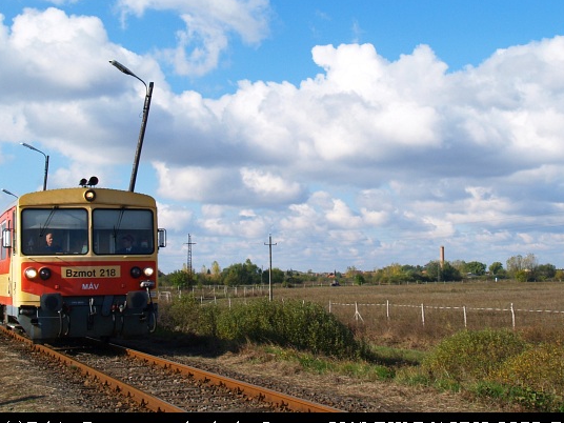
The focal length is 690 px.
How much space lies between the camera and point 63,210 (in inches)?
572

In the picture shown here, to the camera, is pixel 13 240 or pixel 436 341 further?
pixel 436 341

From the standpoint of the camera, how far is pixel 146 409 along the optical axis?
8.73 meters

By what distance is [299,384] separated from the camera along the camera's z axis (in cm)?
1067

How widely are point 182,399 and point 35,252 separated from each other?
20.7ft

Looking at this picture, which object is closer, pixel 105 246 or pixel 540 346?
pixel 540 346

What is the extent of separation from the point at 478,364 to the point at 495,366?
0.38m

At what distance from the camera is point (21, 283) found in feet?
46.0

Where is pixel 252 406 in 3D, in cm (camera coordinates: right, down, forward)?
(-38, 247, 873)

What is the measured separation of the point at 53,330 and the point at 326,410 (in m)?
8.00

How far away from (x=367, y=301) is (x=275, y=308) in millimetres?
36228

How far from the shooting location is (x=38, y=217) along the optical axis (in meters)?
14.4

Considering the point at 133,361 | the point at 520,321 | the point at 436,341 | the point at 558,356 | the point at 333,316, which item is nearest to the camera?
the point at 558,356

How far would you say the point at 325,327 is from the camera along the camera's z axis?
667 inches

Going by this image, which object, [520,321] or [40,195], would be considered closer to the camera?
[40,195]

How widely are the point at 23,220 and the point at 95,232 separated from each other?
4.73ft

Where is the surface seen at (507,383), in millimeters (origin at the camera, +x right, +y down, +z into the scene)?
(3277, 2499, 9919)

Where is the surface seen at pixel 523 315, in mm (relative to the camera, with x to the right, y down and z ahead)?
(11606, 4984, 32827)

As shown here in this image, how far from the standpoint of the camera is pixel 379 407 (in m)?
8.49

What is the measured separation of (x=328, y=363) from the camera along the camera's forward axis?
13.1 meters

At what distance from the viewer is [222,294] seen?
60.8m

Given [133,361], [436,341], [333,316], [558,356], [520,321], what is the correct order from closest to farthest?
[558,356] < [133,361] < [333,316] < [436,341] < [520,321]

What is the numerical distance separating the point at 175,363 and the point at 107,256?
11.0 feet
